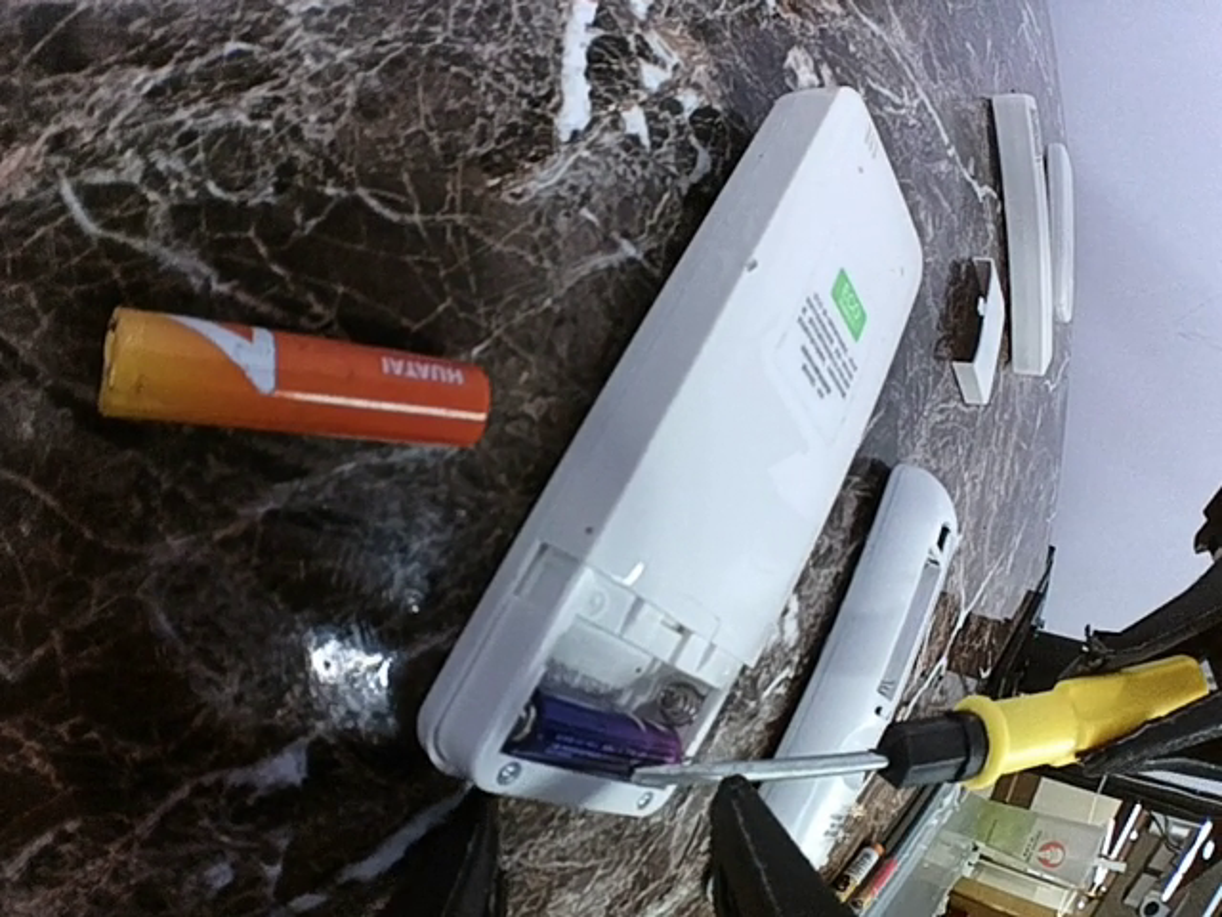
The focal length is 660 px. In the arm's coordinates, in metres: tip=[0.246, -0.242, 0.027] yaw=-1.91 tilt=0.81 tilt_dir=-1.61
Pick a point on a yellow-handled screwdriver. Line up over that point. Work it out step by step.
Yellow-handled screwdriver: at (990, 740)
Going straight down, the gripper lands at: (599, 801)
Error right in the image ≈ 0.057 m
Error up in the image ≈ -0.001 m
Image right, in the arm's axes = (cos(yaw), sin(yaw)) = (cos(-1.91), sin(-1.91)) = (-0.333, -0.943)
Image up, in the arm's axes = (-sin(yaw), cos(yaw)) = (0.943, -0.333)
Move = error right × image right + error up × image up = 0.057 × (-0.333, -0.943) + (-0.001) × (0.943, -0.333) = (-0.020, -0.053) m
New position = tip + move = (0.246, -0.242) + (-0.020, -0.053) = (0.226, -0.295) m
Length of the move = √((-0.020)² + (-0.053)²) = 0.057 m
Already lined up (within 0.02 m)? 0.057 ≥ 0.02, so no
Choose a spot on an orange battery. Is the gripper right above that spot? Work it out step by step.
Orange battery: at (176, 367)
Going straight down, the gripper lands at: (599, 801)
Error right in the image ≈ -0.047 m
Error up in the image ≈ 0.070 m
Image right, in the arm's axes = (cos(yaw), sin(yaw)) = (cos(-1.91), sin(-1.91)) = (-0.333, -0.943)
Image up, in the arm's axes = (-sin(yaw), cos(yaw)) = (0.943, -0.333)
Move = error right × image right + error up × image up = -0.047 × (-0.333, -0.943) + 0.070 × (0.943, -0.333) = (0.082, 0.021) m
New position = tip + move = (0.246, -0.242) + (0.082, 0.021) = (0.328, -0.221) m
Length of the move = √(0.082² + 0.021²) = 0.085 m
Lined up (within 0.02 m)? 0.085 ≥ 0.02, so no
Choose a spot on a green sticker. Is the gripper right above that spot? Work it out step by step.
Green sticker: at (846, 297)
Going straight down, the gripper lands at: (599, 801)
Error right in the image ≈ 0.057 m
Error up in the image ≈ 0.077 m
Image right, in the arm's axes = (cos(yaw), sin(yaw)) = (cos(-1.91), sin(-1.91)) = (-0.333, -0.943)
Image up, in the arm's axes = (-sin(yaw), cos(yaw)) = (0.943, -0.333)
Move = error right × image right + error up × image up = 0.057 × (-0.333, -0.943) + 0.077 × (0.943, -0.333) = (0.054, -0.079) m
New position = tip + move = (0.246, -0.242) + (0.054, -0.079) = (0.300, -0.321) m
Length of the move = √(0.054² + (-0.079)²) = 0.096 m
Lined up (within 0.02 m)? 0.096 ≥ 0.02, so no
